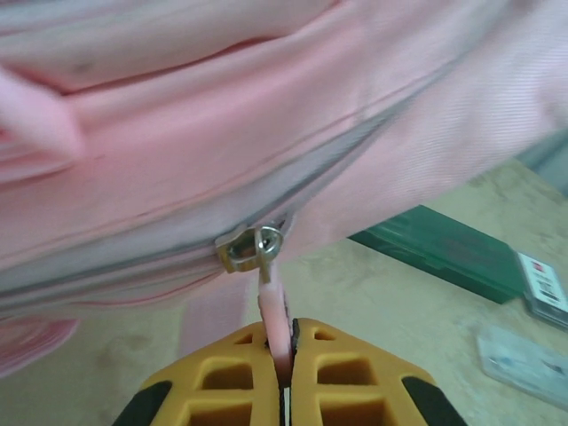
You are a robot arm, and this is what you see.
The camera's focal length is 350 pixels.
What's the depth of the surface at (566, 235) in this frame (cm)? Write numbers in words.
fifty centimetres
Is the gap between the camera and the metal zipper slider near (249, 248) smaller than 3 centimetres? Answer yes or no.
no
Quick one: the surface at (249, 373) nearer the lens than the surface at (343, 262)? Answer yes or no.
yes
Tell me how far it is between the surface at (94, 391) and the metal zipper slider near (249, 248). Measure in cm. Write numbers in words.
seventeen centimetres
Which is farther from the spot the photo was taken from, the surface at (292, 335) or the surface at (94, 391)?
the surface at (94, 391)
